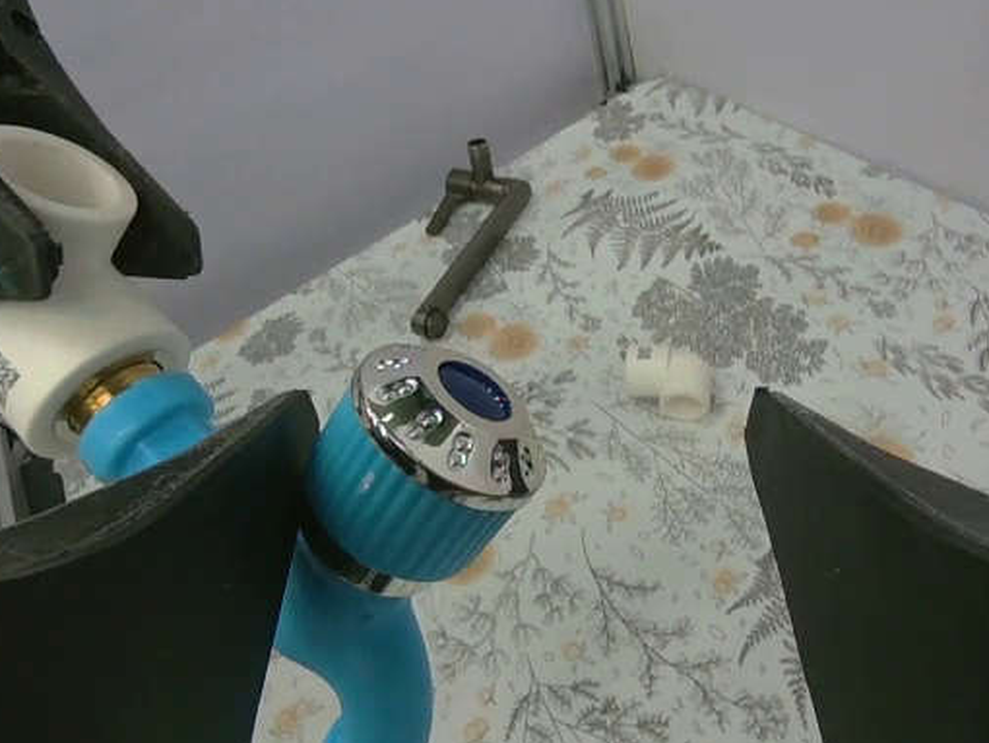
Operator: Claim one: the white elbow fitting near (64, 321) sits left of the small white fitting near (671, 381). Claim two: the white elbow fitting near (64, 321) sits right of the small white fitting near (671, 381). Which claim is true, the second claim or the first claim?
Robot: The first claim.
Operator: After a horizontal flip of the picture, which one should I tell a viewer is the rightmost, the white elbow fitting near (64, 321) or the small white fitting near (671, 381)?
Robot: The white elbow fitting.
Operator: Pulled directly away from the camera, would the white elbow fitting near (64, 321) lead the way ahead of the small white fitting near (671, 381)?
Robot: No.
